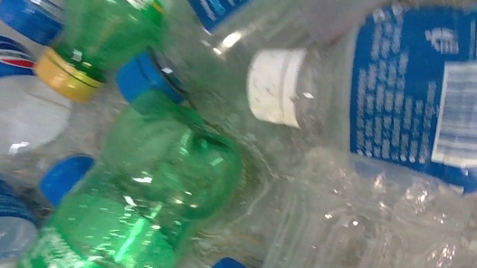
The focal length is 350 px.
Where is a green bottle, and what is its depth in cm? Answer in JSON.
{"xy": [109, 244], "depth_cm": 14.4}
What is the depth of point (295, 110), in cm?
13.5
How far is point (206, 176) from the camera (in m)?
0.148
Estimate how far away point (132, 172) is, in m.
0.142
